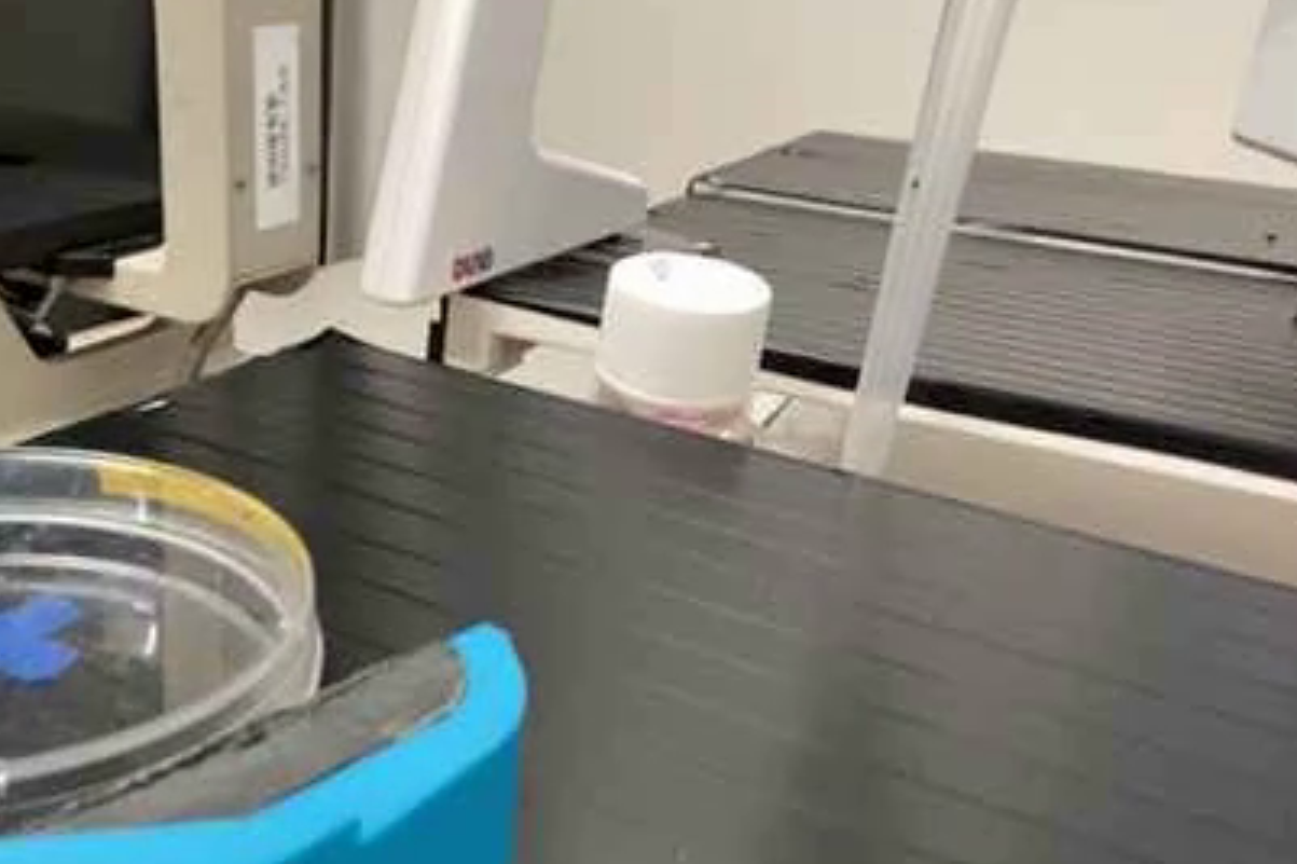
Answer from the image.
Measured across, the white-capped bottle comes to 0.041 m.
